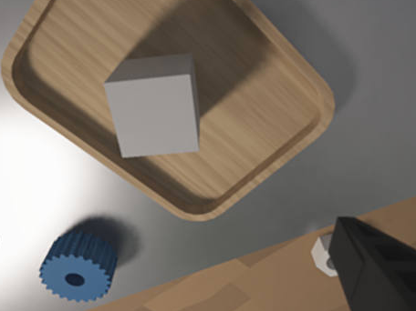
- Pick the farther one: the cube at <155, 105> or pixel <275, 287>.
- My answer is pixel <275, 287>.
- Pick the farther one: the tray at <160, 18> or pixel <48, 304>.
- My answer is pixel <48, 304>.
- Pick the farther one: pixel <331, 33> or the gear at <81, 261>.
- My answer is the gear at <81, 261>.
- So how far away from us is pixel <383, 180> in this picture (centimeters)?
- I'd say 21.0 centimeters.
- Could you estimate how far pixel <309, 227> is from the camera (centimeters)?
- The camera is 22.9 centimeters from pixel <309, 227>.
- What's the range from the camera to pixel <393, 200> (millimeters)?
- Estimated at 217 millimeters.
